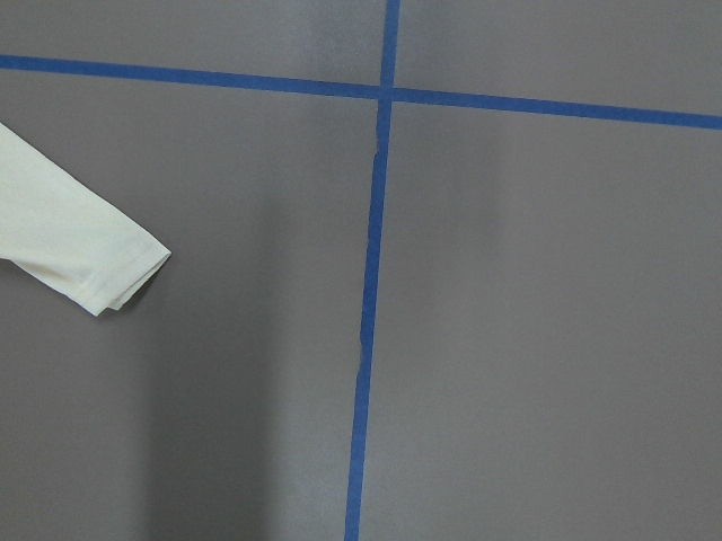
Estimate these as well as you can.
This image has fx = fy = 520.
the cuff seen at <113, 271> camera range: 0.356 m
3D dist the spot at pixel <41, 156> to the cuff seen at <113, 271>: 0.099 m
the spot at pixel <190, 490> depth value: 0.360 m
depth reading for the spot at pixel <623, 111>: 0.381 m
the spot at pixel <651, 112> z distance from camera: 0.381 m
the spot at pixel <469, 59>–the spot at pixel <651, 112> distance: 0.139 m
